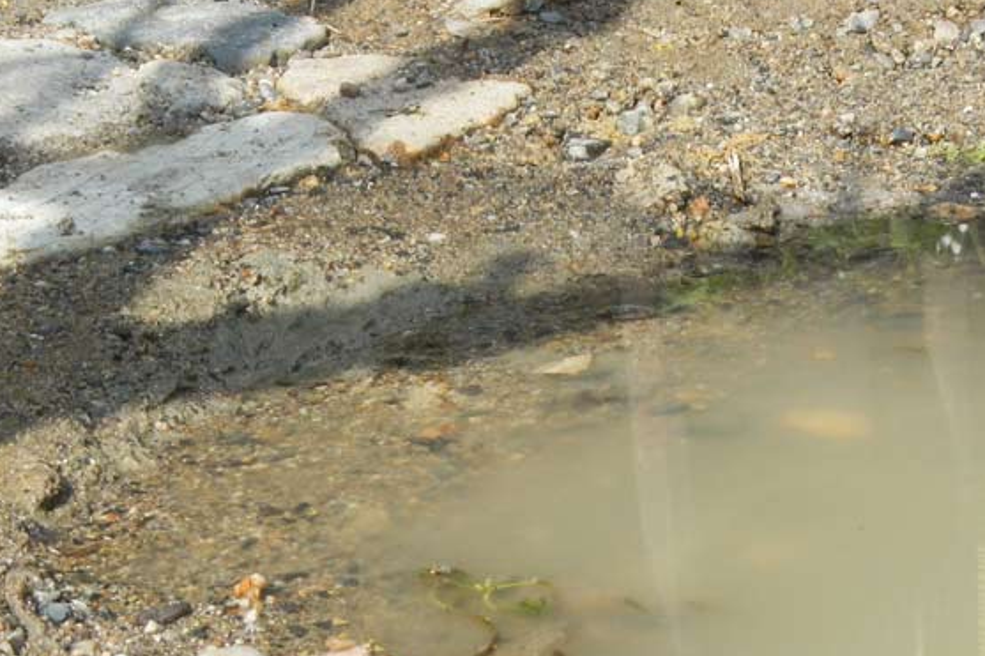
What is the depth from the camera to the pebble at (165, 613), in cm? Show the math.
Edges: (139, 622), (192, 605)
Physical size parallel to the image plane ≈ 10.8 cm
Size in the image = √((192 − 139)² + (622 − 605)²) = 56 px
Focal length ≈ 1880 px
Depth = focal length × physical size ÷ size in the image = 1880 × 10.8 ÷ 56 = 362.6 cm
